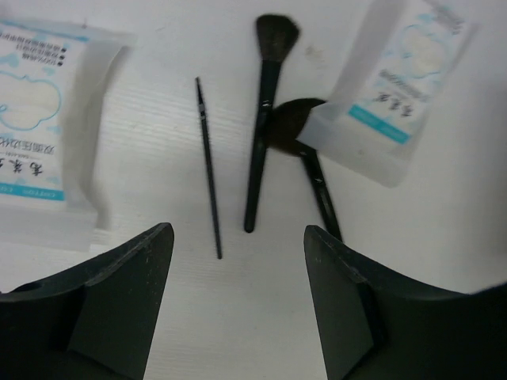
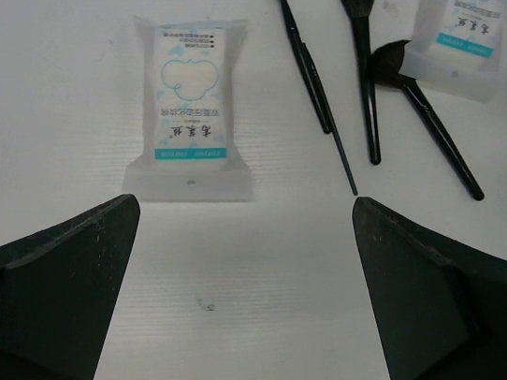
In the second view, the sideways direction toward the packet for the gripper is right.
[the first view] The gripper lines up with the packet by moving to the left.
